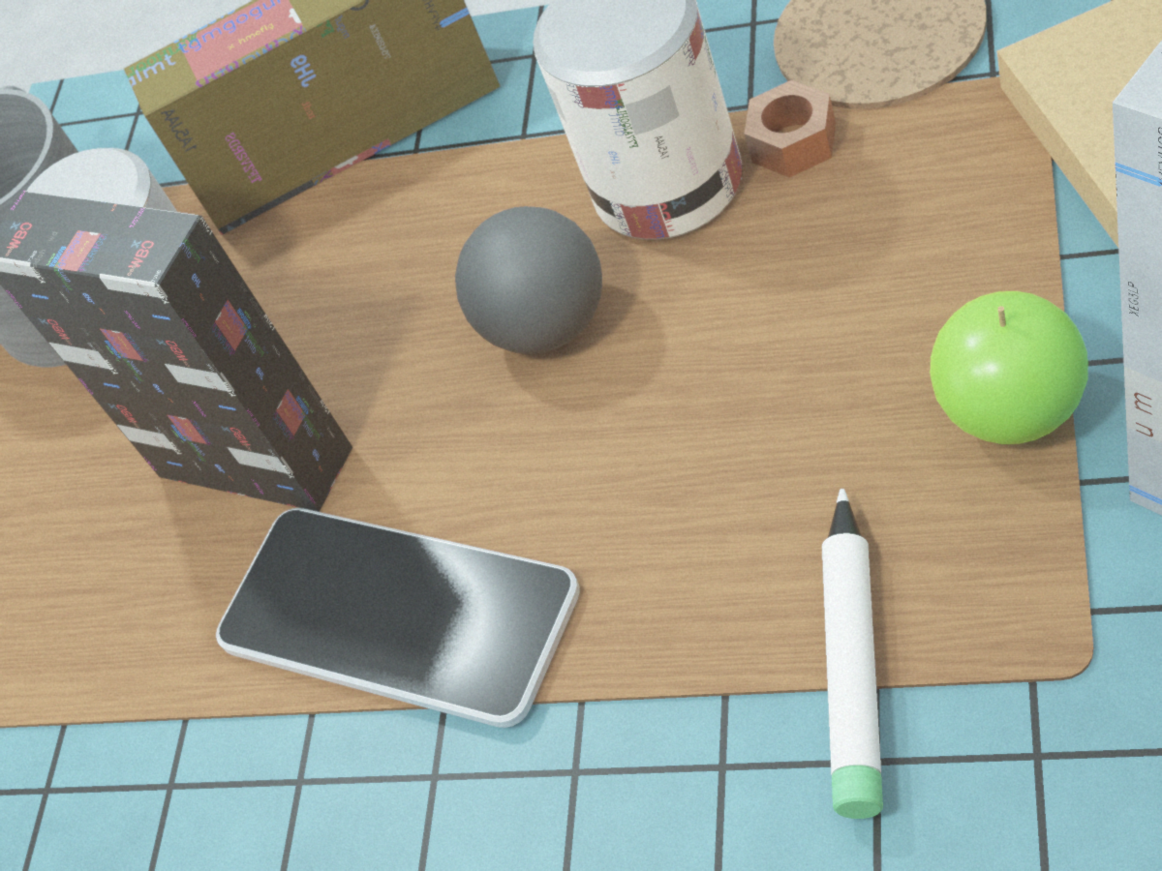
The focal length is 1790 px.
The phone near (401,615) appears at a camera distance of 76 cm.
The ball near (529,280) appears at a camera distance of 78 cm.
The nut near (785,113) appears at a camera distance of 86 cm.
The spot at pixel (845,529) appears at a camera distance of 71 cm.
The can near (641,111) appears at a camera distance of 78 cm.
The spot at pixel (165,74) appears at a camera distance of 88 cm.
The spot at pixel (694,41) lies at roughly 77 cm from the camera.
